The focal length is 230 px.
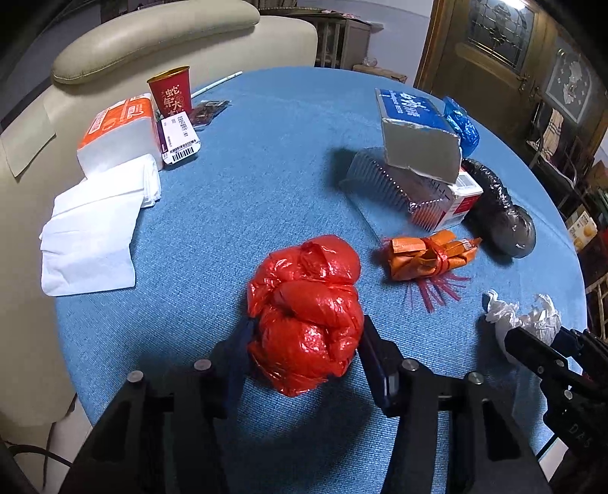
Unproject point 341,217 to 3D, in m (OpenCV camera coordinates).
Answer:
(0.030, -0.033, 0.177)

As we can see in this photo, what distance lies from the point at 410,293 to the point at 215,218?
0.154m

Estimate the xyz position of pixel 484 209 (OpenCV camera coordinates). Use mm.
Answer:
(165, -47, 161)

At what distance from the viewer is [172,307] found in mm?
132

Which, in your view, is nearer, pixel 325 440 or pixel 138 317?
pixel 325 440

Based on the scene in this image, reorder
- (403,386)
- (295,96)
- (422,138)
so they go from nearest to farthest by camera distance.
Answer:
(403,386) < (422,138) < (295,96)

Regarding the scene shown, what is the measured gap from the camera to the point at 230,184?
193 mm

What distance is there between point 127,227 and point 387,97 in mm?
226

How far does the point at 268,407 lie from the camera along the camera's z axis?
0.106 m

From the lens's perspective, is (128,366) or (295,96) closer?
(128,366)

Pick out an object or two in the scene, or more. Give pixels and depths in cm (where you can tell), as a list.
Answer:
- red paper cup [171, 91]: 22.7 cm
- clear plastic tray [374, 182]
- blue tablecloth [247, 198]: 18.4 cm
- knotted red plastic bag [308, 315]: 9.3 cm

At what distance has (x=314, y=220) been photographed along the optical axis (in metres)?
0.174

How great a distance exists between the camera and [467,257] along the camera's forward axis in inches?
5.29

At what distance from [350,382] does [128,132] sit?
26.9 cm

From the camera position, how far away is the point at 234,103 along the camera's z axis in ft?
0.995

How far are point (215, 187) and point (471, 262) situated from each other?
234 millimetres

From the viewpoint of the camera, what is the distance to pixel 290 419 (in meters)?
0.103

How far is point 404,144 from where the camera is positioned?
132 millimetres
